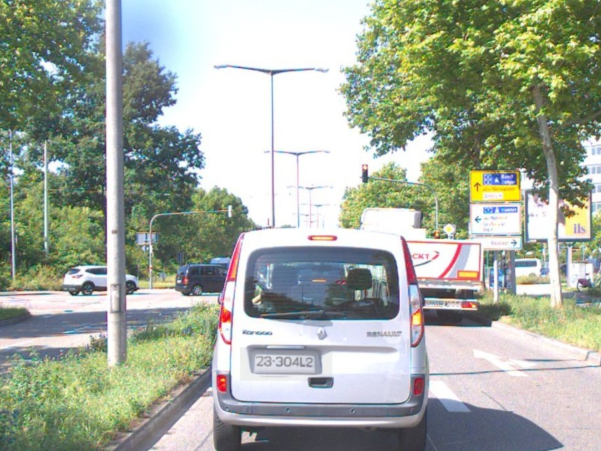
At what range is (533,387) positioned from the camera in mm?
14114

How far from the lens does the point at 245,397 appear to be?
8.04 m

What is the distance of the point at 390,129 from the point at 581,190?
8257mm

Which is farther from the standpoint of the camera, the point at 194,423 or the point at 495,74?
the point at 495,74

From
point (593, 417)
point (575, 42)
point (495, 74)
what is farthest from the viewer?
point (495, 74)

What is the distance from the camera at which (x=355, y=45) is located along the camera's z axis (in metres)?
45.9

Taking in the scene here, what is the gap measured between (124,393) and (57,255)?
6896 cm

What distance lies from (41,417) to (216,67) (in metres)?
43.0

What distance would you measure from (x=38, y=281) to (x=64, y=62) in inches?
1480

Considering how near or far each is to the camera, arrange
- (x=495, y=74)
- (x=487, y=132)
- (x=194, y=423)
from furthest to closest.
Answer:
(x=487, y=132) → (x=495, y=74) → (x=194, y=423)

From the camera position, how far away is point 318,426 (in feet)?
26.0

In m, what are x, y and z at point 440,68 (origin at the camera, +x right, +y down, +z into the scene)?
(4.02, -4.27, 30.87)

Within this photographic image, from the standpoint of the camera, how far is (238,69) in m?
50.4

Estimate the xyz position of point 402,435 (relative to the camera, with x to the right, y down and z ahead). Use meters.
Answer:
(0.79, 1.53, 8.20)

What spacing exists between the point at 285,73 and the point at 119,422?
1675 inches

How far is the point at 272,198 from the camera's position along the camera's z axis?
165ft

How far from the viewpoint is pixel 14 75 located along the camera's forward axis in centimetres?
3016

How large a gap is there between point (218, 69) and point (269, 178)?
5351 millimetres

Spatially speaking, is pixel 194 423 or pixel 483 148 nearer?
pixel 194 423

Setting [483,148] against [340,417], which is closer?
[340,417]

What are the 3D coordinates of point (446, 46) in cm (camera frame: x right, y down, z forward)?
(422, -493, 3133)

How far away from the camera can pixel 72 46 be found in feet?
114

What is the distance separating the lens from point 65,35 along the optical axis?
33.5 metres
